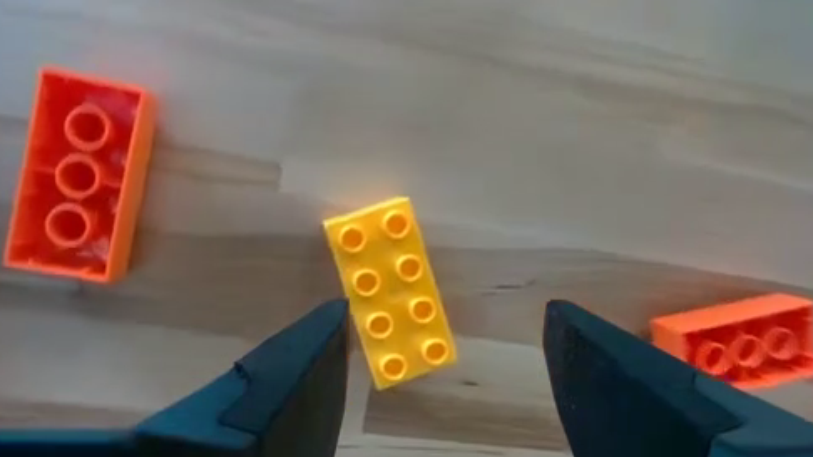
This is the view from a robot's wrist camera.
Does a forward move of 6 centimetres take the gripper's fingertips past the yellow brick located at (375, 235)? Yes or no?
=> No.
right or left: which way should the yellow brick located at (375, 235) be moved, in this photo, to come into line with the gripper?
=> Right.
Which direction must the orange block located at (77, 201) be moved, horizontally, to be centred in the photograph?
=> Right.
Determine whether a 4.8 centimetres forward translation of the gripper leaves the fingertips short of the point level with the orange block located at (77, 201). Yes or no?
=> Yes.
